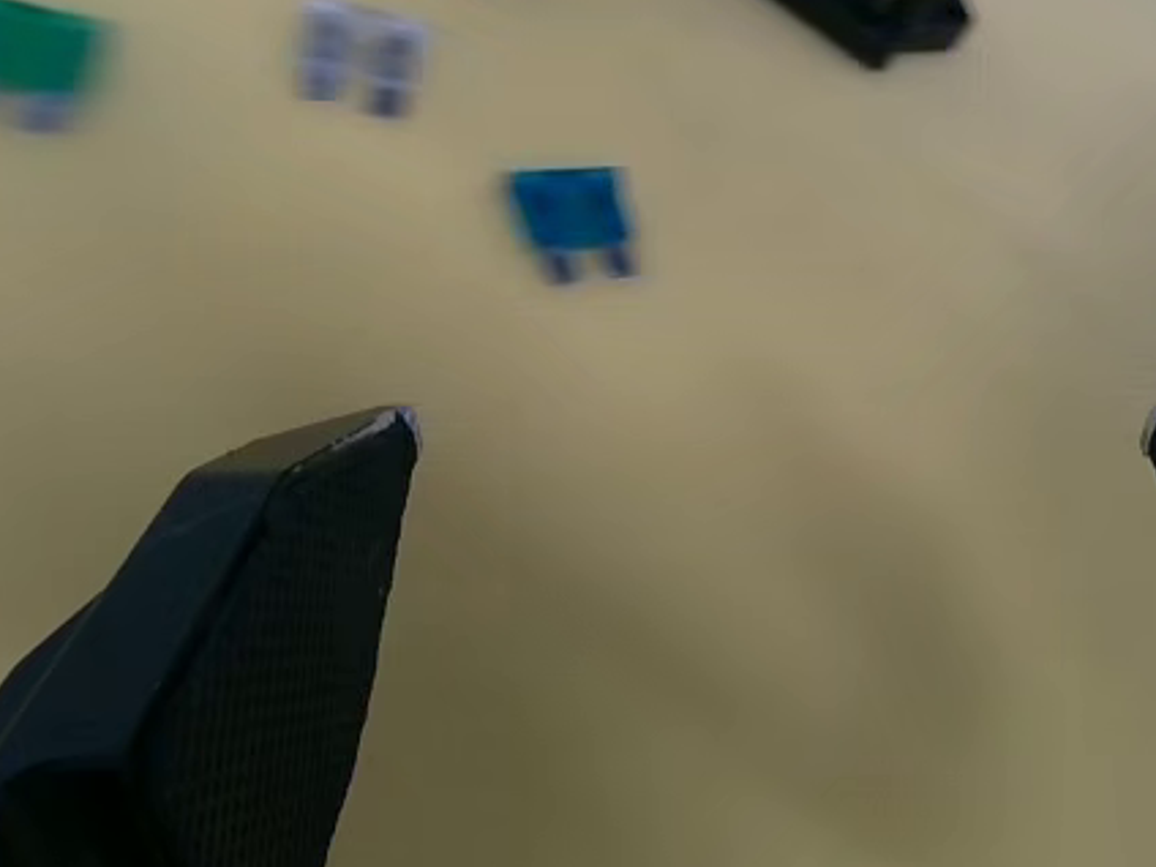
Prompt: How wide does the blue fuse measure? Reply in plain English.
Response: My estimate is 1.8 cm.

